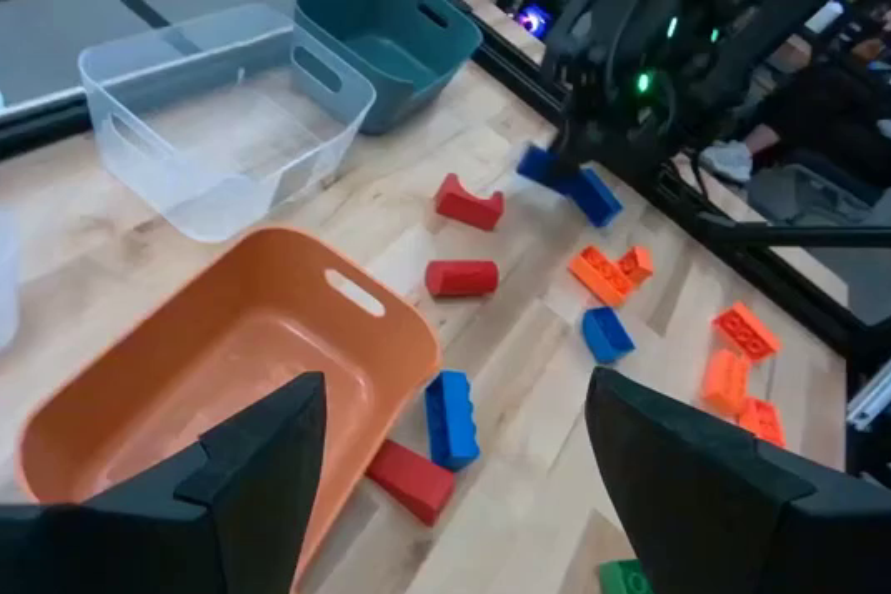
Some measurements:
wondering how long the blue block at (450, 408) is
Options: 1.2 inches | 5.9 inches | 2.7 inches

2.7 inches

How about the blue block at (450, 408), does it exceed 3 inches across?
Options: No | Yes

No

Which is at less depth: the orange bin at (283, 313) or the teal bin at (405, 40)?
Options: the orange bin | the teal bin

the orange bin

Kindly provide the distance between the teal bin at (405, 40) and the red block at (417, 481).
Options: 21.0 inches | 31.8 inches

21.0 inches

